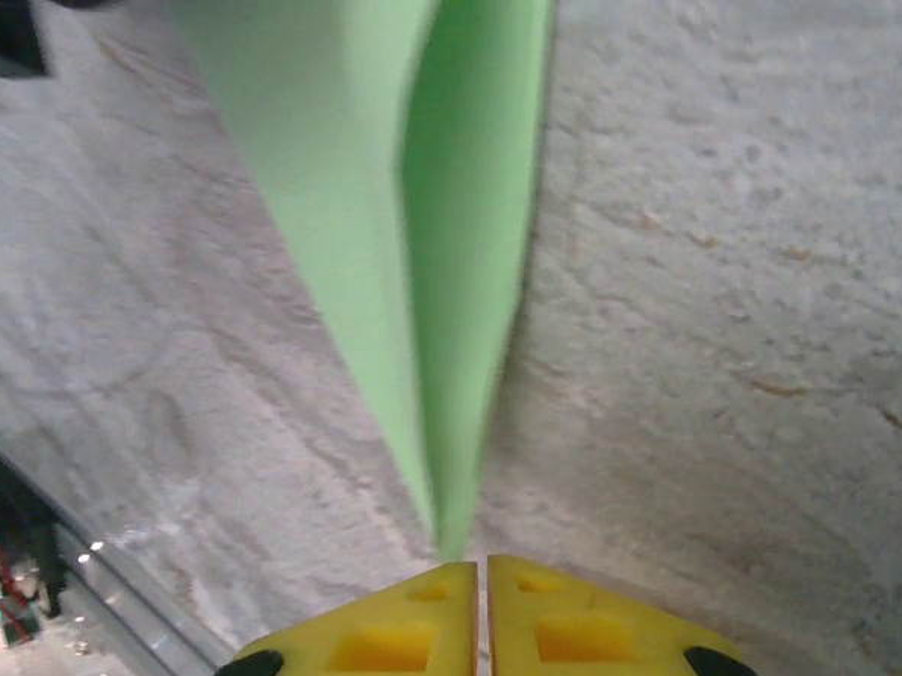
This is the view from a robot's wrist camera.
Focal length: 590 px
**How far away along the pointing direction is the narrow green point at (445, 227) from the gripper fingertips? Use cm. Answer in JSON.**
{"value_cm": 1.7}

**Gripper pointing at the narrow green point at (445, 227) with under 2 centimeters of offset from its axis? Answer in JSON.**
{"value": false}

